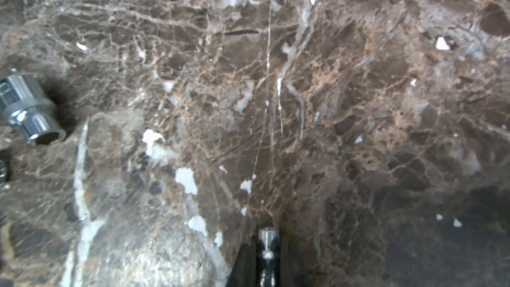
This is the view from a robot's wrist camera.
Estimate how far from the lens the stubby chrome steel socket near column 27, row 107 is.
4 inches
